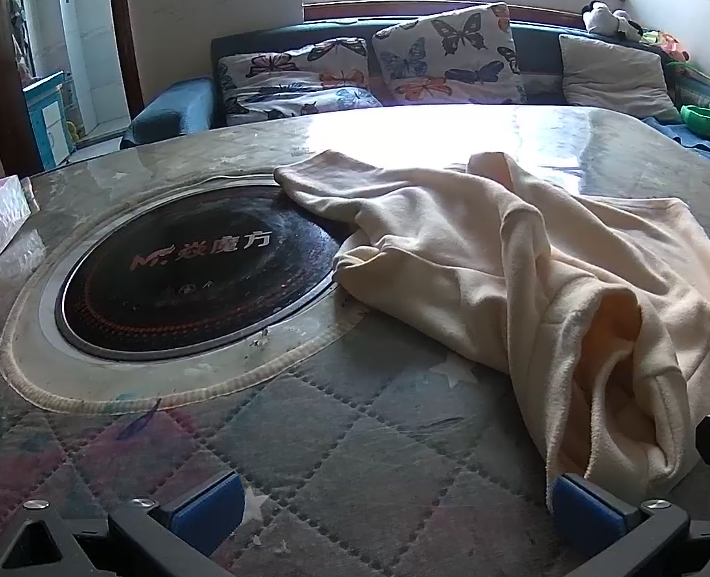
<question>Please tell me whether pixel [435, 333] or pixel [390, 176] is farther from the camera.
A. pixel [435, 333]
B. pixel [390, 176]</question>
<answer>B. pixel [390, 176]</answer>
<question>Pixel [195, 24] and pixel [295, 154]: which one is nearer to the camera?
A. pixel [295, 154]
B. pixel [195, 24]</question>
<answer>A. pixel [295, 154]</answer>
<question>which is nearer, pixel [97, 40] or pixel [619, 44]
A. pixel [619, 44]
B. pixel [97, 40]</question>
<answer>A. pixel [619, 44]</answer>
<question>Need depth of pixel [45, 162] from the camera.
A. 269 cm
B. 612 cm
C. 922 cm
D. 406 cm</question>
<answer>A. 269 cm</answer>
